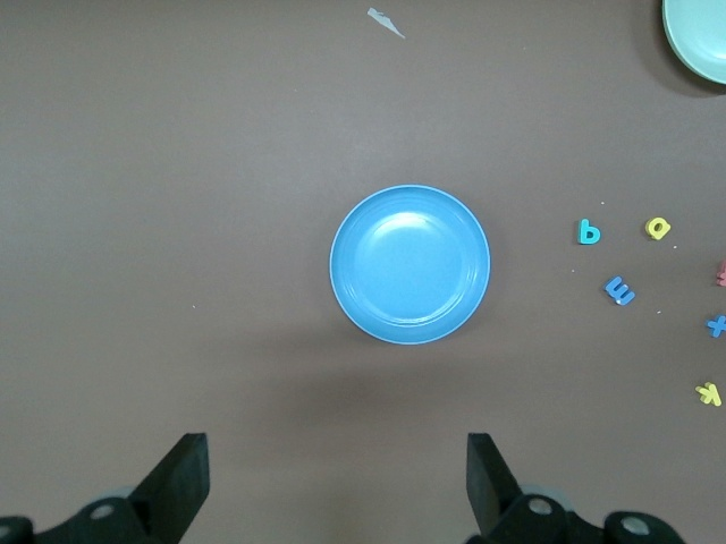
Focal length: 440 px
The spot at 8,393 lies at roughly 581 millimetres from the camera.
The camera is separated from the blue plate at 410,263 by 557 millimetres.
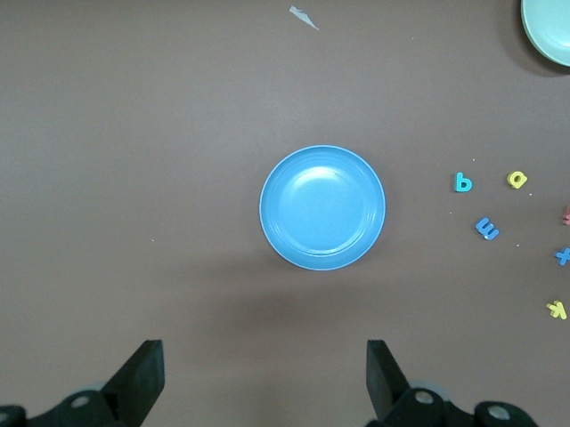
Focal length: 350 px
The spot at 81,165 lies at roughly 553 millimetres from the camera.
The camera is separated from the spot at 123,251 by 571 millimetres.
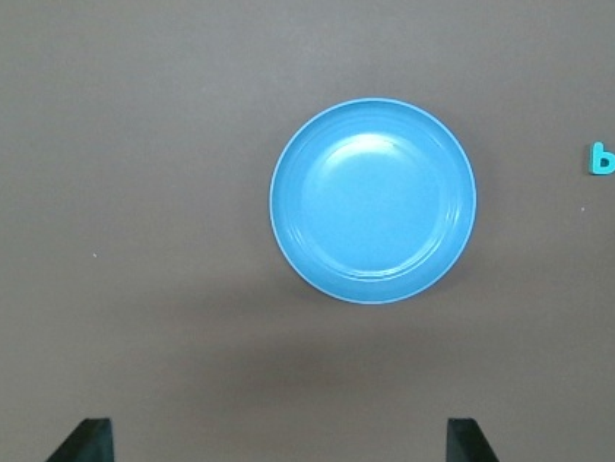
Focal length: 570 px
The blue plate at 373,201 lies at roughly 556 millimetres from the camera.
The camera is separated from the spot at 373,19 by 537 millimetres.
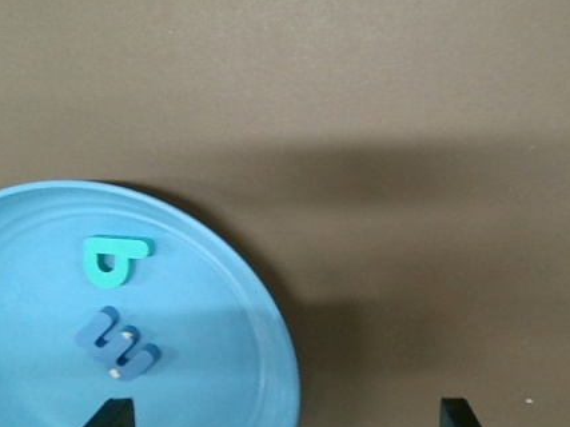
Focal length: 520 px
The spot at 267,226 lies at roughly 247 millimetres from the camera.
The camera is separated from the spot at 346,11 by 221 millimetres.
